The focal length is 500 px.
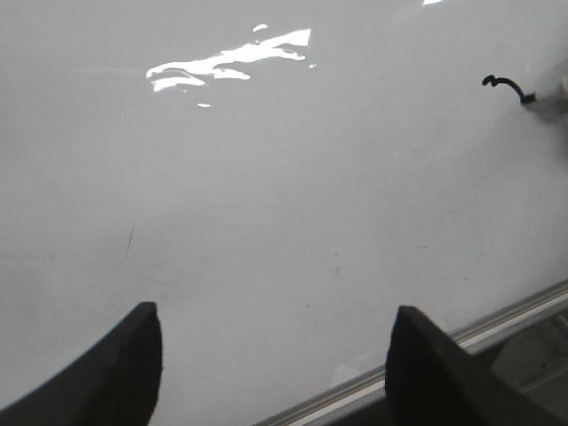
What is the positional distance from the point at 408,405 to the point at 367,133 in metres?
0.18

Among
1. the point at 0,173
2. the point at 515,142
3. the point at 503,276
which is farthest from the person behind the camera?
the point at 503,276

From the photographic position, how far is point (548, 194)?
12.15 inches

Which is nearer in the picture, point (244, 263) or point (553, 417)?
point (553, 417)

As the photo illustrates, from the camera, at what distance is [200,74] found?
0.758 feet

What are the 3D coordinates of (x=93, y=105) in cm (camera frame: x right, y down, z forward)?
(-8.4, -4.8, 22.1)

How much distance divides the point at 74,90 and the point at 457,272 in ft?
0.76

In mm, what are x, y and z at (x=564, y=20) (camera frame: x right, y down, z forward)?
(154, -106, 277)

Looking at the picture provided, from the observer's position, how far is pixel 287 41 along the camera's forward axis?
0.24 metres

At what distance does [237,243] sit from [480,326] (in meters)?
0.17

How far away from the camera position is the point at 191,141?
0.24m

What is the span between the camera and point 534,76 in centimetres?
28.3

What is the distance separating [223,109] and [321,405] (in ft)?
0.58

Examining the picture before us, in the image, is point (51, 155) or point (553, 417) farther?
point (51, 155)

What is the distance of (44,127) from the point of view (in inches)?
8.57

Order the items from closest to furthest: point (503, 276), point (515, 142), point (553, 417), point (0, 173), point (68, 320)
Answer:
point (553, 417) → point (0, 173) → point (68, 320) → point (515, 142) → point (503, 276)

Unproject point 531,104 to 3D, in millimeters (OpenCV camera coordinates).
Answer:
(141, -62, 288)

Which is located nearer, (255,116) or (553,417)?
(553,417)

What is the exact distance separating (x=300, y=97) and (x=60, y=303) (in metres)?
0.15

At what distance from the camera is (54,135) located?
219 millimetres

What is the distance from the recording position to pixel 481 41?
26.8cm

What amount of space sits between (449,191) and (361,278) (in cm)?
7.1

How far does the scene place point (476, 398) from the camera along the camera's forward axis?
79 mm
